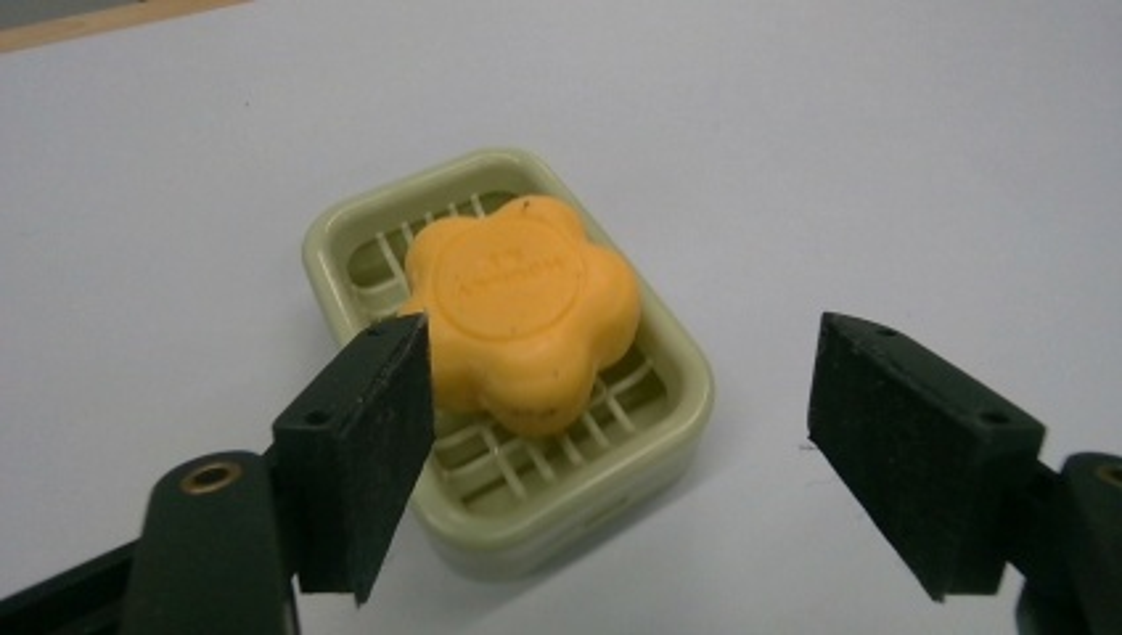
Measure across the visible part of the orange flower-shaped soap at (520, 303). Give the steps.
Physical span ~ 6.0 cm
Endpoints: (491, 215), (563, 430)
Apparent span = sqrt((563 - 491)**2 + (430 - 215)**2) = 227 px
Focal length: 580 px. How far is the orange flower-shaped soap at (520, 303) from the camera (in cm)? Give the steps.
Distance = focal length * physical span / apparent span = 580 * 6.0 / 227 = 15.3 cm
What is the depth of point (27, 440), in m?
0.172
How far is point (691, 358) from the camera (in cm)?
15.3
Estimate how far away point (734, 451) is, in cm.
17.4
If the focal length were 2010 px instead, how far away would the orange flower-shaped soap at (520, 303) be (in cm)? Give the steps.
Distance = focal length * physical span / apparent span = 2010 * 6.0 / 227 = 53.1 cm
